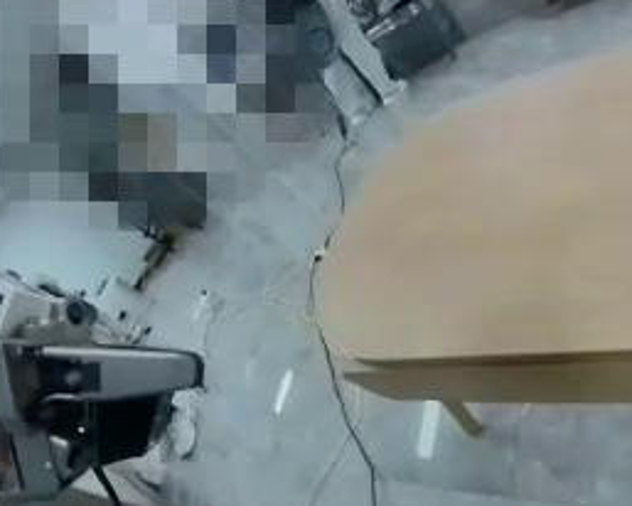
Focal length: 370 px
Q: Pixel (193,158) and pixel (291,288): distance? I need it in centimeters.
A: 289.0 centimeters
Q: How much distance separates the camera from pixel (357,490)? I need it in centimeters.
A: 87.9 centimeters
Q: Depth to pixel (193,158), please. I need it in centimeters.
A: 419.8 centimeters
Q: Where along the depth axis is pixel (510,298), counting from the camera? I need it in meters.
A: 0.328 meters
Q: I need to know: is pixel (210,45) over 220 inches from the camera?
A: No
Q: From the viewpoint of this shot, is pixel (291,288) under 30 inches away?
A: No
